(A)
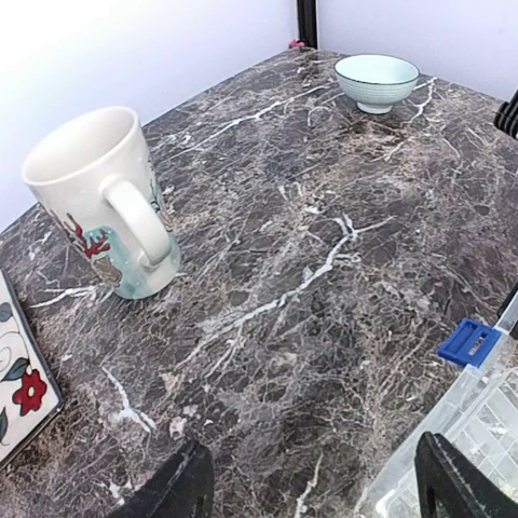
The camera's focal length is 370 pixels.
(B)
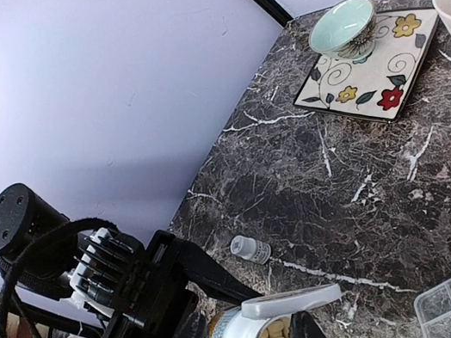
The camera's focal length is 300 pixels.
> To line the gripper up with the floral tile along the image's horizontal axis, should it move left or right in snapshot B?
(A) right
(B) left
A
